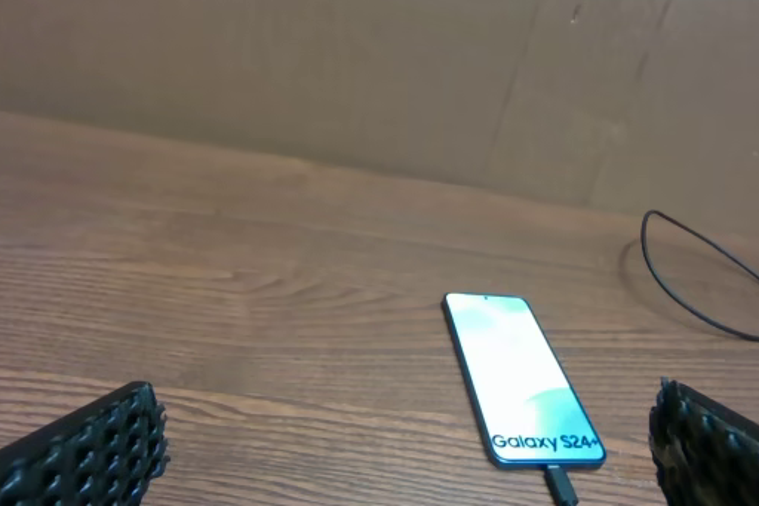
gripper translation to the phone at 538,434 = 9.0 cm to the right; 16.6 cm down; 14.3 cm forward
